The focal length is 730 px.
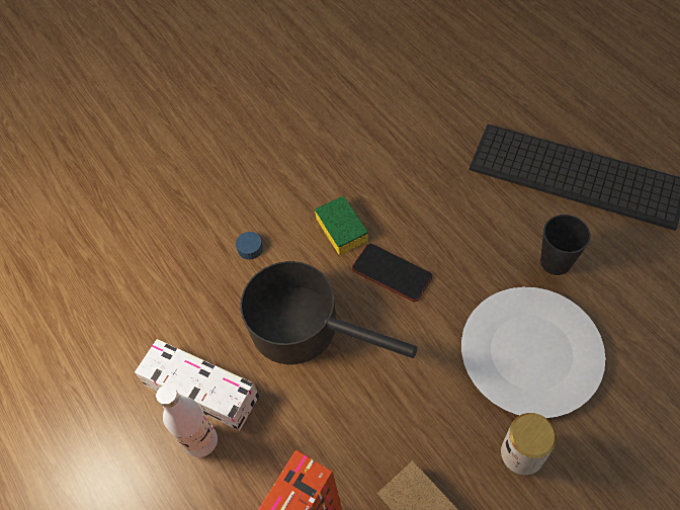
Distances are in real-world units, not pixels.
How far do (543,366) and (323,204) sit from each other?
0.538m

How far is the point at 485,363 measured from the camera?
1321 mm

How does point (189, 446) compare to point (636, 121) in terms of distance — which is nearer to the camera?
point (189, 446)

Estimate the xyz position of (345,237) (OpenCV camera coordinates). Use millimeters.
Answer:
(11, -35, 1448)

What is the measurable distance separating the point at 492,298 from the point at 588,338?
7.44 inches

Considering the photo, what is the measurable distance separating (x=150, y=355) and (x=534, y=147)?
90.1 centimetres

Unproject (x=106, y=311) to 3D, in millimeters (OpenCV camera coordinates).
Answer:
(-456, 110, 1433)

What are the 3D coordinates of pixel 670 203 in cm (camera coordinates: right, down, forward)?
(67.3, -10.4, 146.7)

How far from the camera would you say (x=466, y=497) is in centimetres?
121.1

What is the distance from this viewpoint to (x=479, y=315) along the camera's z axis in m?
1.367

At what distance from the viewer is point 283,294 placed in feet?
4.674

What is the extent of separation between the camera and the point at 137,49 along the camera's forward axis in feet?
5.937

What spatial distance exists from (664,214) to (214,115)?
3.282 feet

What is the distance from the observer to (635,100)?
5.366 ft

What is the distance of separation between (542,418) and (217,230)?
750 mm

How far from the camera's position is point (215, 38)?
181.3 cm

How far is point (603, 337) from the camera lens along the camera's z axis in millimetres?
1344

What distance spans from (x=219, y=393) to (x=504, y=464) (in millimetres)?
504

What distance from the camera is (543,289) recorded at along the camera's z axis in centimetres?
138.5
